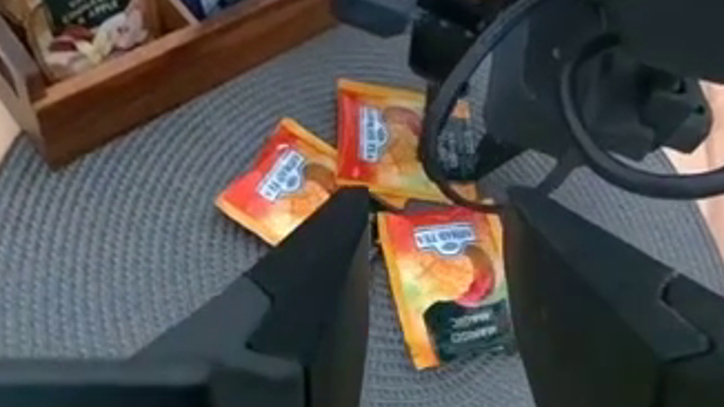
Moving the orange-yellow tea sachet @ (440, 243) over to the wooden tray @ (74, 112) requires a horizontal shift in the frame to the left.
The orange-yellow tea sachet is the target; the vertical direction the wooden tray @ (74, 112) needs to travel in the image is down.
